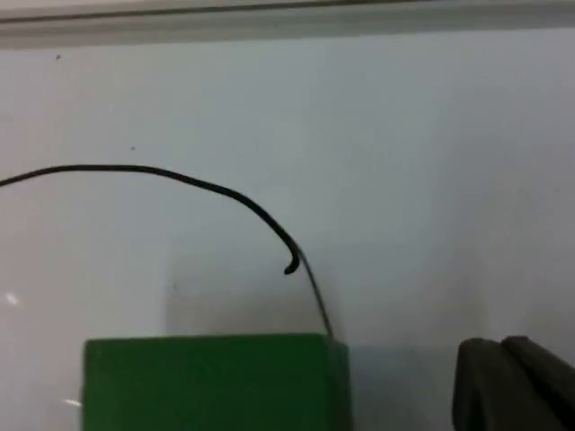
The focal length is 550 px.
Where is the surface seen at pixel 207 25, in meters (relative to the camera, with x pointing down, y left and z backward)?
(-0.072, 0.028, -0.193)

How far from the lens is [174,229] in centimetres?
17.5

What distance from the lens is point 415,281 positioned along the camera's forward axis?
156 mm

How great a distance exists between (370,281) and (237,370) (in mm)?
61

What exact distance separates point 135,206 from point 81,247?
0.02m

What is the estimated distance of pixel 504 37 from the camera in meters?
0.17

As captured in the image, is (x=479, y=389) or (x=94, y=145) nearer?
(x=479, y=389)

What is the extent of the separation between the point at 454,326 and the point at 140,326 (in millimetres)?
92

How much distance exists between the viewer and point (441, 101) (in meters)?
0.17

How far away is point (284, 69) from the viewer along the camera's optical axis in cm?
18.2

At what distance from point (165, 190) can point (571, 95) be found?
0.416 ft

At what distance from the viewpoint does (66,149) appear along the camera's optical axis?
19.1 centimetres

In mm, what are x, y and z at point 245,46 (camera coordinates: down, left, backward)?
(-63, 14, -188)

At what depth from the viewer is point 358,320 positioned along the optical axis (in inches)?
6.14

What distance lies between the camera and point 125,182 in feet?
0.60

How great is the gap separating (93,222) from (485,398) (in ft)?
0.44

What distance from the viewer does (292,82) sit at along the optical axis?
18.1cm

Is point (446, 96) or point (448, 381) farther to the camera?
point (446, 96)

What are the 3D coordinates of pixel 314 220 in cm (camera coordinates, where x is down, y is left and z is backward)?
(-0.3, -0.8, -16.6)

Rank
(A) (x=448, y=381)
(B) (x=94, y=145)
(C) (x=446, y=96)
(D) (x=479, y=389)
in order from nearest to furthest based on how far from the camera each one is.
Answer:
(D) (x=479, y=389), (A) (x=448, y=381), (C) (x=446, y=96), (B) (x=94, y=145)

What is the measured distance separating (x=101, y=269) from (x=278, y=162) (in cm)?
6.6

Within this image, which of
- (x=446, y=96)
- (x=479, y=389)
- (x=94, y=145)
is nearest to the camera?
(x=479, y=389)

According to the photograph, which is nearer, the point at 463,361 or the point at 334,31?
the point at 463,361
